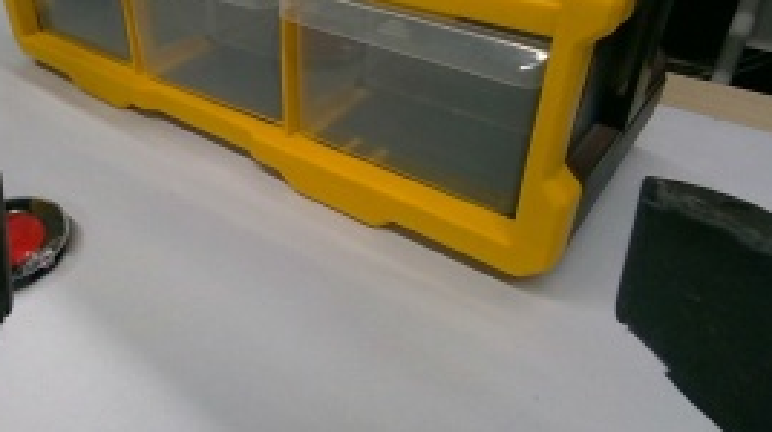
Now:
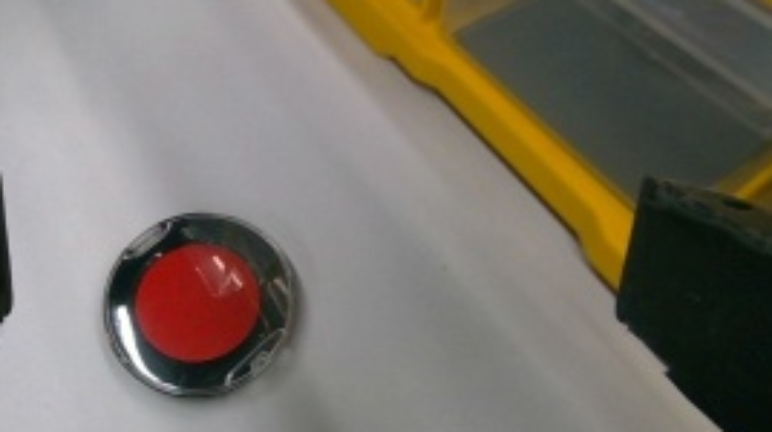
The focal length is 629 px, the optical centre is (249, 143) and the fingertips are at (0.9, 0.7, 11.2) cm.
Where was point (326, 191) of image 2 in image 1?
[95, 179]
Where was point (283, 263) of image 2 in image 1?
[63, 215]
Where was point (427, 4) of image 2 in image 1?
[135, 63]
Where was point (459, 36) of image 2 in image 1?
[164, 75]
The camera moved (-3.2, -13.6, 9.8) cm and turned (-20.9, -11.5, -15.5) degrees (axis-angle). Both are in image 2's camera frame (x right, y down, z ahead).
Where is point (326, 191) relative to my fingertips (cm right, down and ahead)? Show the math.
Match in image 1: (95, 179)
Lens distortion: small
Corrected for the turn = (95, 179) rotated by (20.9, 11.5, 15.5) degrees = (247, -80)
Disparity in y = -80 − 191 = -271 px
Pixels from centre = -80 − 143 = -223 px
Depth = (focal length × move down − pixels from centre × move ahead) / disparity = (629 × (-13.6) − (-223) × 9.8) / (-271) = (-8554.4 − (-2185.4)) / (-271) = -6369 / (-271) = 23.5 cm
Right of the camera = (x − centre x) × depth / focal length = (326 − 249) × 23.5 / 629 = 2.9 cm
Down from the camera = (y − centre y) × depth / focal length = (191 − 143) × 23.5 / 629 = 1.8 cm
From the fingertips = (right, down, depth) − fingertips = (2.9, 1.8, 23.5) − (0.9, 0.7, 11.2) = (2.0, 1.1, 12.3) cm
Between the fingers? no
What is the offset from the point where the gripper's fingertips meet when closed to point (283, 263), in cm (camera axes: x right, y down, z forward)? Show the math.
Match in image 1: (63, 215)
Lens distortion: small
Corrected for the turn = (63, 215) rotated by (20.9, 11.5, 15.5) degrees = (209, -50)
Disparity in y = -50 − 263 = -313 px
Pixels from centre = -50 − 143 = -193 px
Depth = (focal length × move down − pixels from centre × move ahead) / disparity = (629 × (-13.6) − (-193) × 9.8) / (-313) = (-8554.4 − (-1891.4)) / (-313) = -6663 / (-313) = 21.3 cm
Right of the camera = (x − centre x) × depth / focal length = (283 − 249) × 21.3 / 629 = 1.2 cm
Down from the camera = (y − centre y) × depth / focal length = (263 − 143) × 21.3 / 629 = 4.1 cm
From the fingertips = (right, down, depth) − fingertips = (1.2, 4.1, 21.3) − (0.9, 0.7, 11.2) = (0.3, 3.4, 10.1) cm
Between the fingers? no
